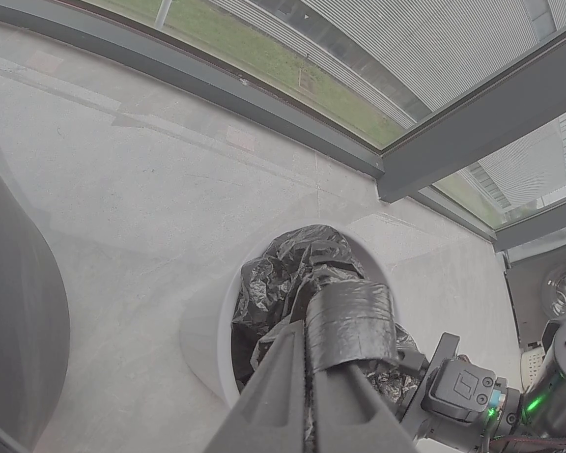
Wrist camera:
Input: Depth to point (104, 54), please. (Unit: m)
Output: 0.383 metres
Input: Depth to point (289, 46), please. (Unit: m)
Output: 0.454 metres
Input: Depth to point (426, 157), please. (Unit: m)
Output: 0.618 metres
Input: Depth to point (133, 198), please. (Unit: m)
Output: 0.389 metres
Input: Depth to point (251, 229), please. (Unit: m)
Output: 0.501 metres
